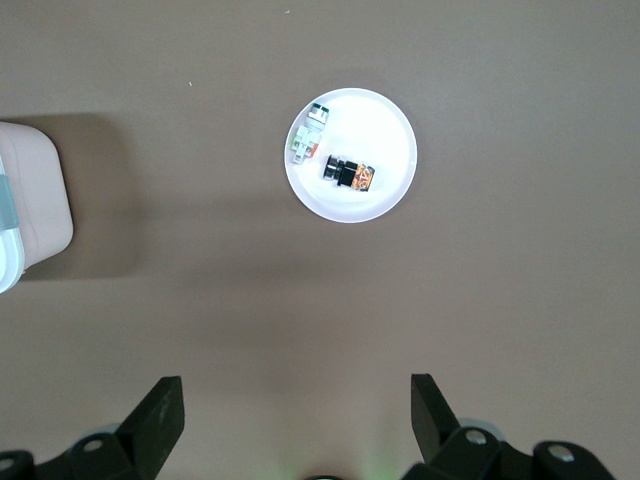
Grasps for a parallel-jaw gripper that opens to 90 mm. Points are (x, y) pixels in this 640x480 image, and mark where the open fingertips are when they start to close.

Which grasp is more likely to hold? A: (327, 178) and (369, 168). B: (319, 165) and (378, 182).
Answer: B

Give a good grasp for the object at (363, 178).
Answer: [[343, 192], [354, 154]]

